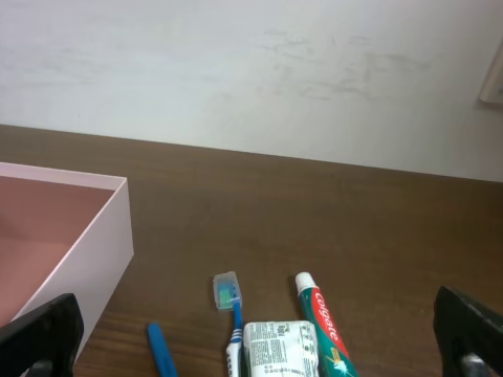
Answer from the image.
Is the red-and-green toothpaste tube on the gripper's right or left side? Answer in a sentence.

To grasp the red-and-green toothpaste tube, the jaws have to slide right.

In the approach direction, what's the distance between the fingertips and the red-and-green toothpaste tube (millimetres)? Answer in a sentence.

Along the gripper's pointing direction, the red-and-green toothpaste tube lies ahead of the fingertips by 105 mm.

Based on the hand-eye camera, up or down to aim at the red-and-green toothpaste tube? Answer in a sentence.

In the wrist camera image, pointing straight at the red-and-green toothpaste tube requires the gripper to move down.

